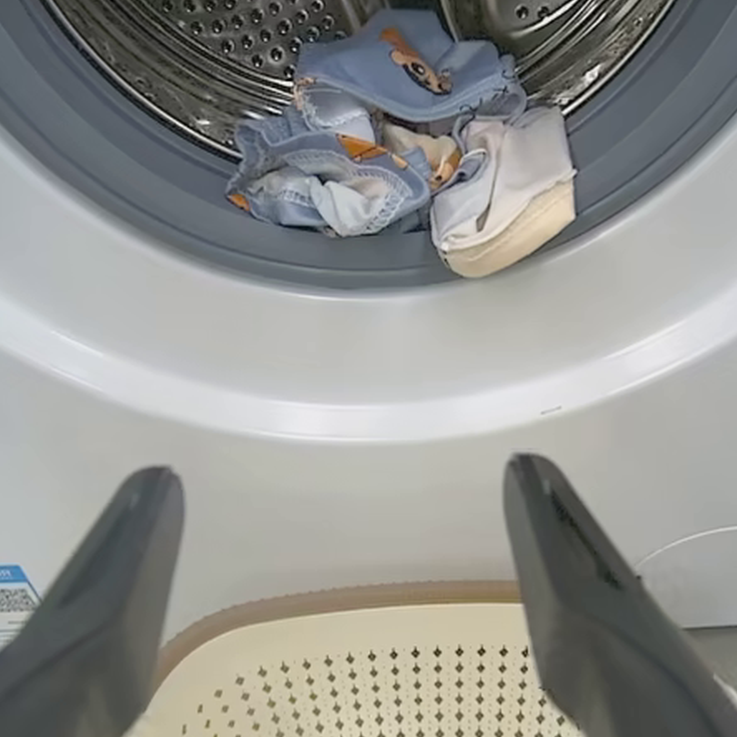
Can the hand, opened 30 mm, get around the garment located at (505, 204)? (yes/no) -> no
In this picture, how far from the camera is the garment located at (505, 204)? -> The garment located at (505, 204) sits about 29.3 cm away.
